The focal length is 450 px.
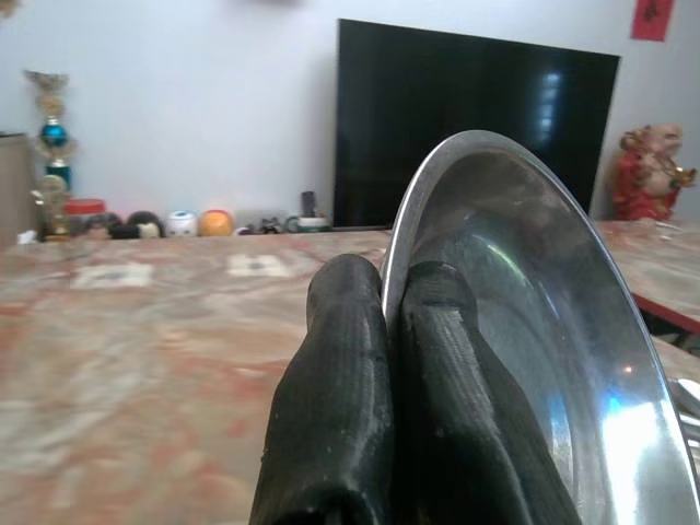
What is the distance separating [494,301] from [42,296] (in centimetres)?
60.3

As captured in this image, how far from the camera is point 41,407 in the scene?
36.3cm

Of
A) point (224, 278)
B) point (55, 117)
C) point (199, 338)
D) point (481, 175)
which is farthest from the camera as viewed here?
point (55, 117)

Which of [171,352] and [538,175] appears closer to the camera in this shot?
[538,175]

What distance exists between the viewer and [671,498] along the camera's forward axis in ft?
0.557

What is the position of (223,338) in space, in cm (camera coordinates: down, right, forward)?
(8.4, -14.6, 49.2)

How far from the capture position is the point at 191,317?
0.536m

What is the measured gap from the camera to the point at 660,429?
184 mm

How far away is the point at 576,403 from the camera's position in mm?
196

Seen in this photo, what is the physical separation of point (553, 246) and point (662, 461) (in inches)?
3.78

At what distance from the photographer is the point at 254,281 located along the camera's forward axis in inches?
26.22

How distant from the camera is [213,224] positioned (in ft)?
4.244

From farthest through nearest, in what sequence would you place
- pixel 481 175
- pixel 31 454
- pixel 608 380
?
1. pixel 31 454
2. pixel 608 380
3. pixel 481 175

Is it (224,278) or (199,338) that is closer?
(199,338)

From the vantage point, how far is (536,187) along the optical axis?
7.27 inches

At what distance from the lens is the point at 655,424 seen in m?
0.186

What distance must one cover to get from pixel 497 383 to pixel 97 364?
0.459m

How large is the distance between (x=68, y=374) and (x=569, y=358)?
424mm

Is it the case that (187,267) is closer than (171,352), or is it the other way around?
(171,352)

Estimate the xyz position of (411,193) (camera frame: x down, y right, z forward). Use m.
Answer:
(-0.016, 0.013, 0.105)

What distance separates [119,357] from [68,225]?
887 mm

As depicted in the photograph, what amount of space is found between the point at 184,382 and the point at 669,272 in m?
0.845

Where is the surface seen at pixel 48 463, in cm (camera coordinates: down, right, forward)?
(14.0, -21.4, 30.8)
